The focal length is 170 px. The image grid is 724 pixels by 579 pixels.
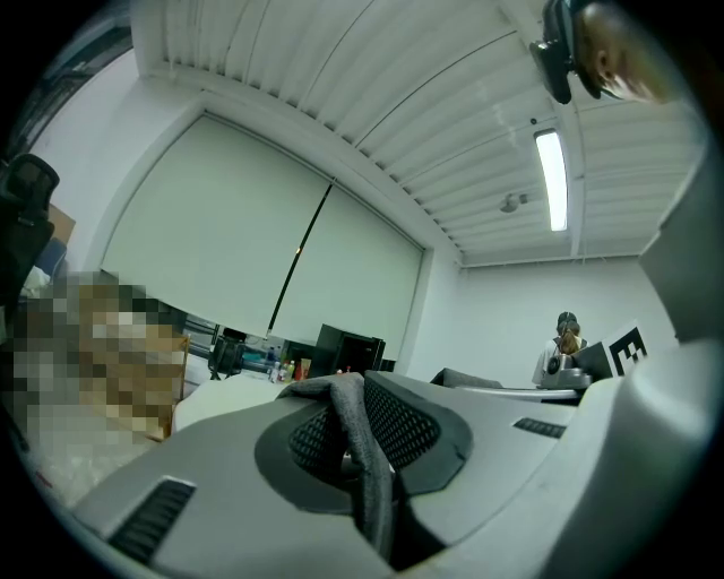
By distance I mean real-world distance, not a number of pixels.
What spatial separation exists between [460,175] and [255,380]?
2.791 meters

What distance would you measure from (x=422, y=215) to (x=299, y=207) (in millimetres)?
1653

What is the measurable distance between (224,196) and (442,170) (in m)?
2.195

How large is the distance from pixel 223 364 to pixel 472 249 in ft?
12.274

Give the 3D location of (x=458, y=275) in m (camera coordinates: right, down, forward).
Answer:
(1.845, -0.281, 3.023)

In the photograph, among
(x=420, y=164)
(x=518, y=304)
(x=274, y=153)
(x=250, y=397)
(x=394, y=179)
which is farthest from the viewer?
(x=518, y=304)

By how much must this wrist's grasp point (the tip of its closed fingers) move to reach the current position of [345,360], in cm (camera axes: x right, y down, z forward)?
(-15.0, 52.8, 123.5)

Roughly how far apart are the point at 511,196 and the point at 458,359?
2478 millimetres

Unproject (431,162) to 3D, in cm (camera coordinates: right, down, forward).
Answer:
(74.2, -138.2, 151.6)

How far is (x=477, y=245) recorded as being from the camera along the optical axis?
2.593m

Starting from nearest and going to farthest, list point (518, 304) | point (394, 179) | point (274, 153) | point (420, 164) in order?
point (274, 153), point (420, 164), point (394, 179), point (518, 304)

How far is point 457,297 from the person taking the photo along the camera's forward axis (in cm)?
294.4

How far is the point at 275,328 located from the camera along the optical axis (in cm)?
140.3

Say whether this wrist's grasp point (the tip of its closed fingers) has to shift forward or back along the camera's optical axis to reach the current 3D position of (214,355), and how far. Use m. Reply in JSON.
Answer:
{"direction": "forward", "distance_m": 0.917}

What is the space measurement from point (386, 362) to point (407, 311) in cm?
80.1

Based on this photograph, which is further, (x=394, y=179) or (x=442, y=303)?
(x=442, y=303)

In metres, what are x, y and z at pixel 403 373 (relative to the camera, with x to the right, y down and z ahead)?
(0.553, 1.147, 2.158)

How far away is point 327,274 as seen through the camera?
170.3cm

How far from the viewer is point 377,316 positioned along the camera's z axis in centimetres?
207.3

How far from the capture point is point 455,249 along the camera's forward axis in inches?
110.27

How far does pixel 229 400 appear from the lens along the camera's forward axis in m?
0.705

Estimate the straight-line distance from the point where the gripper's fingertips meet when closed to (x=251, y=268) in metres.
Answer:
1.538

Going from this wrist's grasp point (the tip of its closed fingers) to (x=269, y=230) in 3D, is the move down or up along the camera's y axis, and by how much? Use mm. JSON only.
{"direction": "up", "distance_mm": 593}

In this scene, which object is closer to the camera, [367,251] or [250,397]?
[250,397]

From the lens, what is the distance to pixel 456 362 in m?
2.548

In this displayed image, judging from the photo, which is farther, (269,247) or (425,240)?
(425,240)

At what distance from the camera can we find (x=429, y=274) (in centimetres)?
244.3
